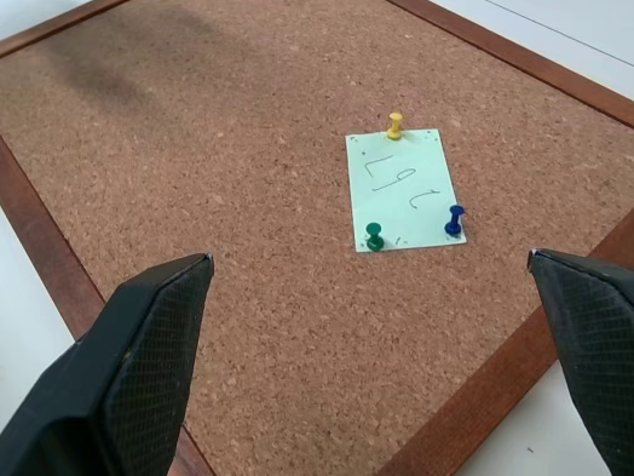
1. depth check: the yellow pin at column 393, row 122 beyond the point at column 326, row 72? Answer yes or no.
No.
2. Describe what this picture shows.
A pale green note with handwriting on it is held to a wood-framed cork board by yellow, green and blue push pins, with two dark gripper fingers at the edges of the view.
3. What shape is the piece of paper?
The piece of paper is rectangular.
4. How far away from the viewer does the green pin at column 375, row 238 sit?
0.218m.
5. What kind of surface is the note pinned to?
A cork board with a wooden frame
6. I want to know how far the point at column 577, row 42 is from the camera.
0.307m.
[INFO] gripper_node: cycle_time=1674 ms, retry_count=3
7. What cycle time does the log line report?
1674 ms
